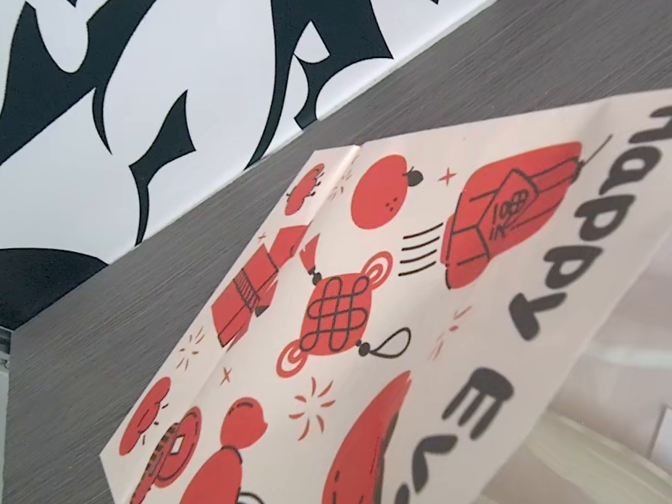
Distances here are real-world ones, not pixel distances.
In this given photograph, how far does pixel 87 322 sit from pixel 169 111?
0.214 m

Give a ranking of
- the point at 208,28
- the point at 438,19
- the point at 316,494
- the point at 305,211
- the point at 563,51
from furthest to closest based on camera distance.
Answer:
the point at 438,19
the point at 208,28
the point at 563,51
the point at 305,211
the point at 316,494

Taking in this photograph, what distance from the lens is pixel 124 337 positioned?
48.3 cm

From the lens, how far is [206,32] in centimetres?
45.4

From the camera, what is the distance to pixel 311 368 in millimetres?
190

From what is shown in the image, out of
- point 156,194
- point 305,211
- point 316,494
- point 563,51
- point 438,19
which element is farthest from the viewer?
point 156,194

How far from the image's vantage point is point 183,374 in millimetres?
271

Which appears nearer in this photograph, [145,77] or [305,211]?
[305,211]

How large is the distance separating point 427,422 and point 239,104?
45.6 centimetres

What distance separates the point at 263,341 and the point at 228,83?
1.063 ft

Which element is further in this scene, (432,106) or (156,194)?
(156,194)

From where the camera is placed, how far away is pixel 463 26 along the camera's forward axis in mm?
466

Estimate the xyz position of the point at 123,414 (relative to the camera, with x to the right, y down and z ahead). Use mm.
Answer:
(-178, 131, 436)

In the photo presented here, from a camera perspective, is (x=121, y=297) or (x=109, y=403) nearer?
(x=109, y=403)

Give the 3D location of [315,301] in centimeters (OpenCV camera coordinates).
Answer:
(-0.7, 2.1, 22.0)

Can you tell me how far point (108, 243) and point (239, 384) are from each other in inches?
15.75

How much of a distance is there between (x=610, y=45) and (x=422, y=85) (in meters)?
0.161

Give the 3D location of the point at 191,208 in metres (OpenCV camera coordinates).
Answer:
(-0.155, -0.045, 0.568)

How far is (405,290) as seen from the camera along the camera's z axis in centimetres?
17.9

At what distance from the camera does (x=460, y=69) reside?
1.453 feet

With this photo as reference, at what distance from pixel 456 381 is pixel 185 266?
1.408 ft

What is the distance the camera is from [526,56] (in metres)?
0.413

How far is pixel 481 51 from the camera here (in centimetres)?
44.0
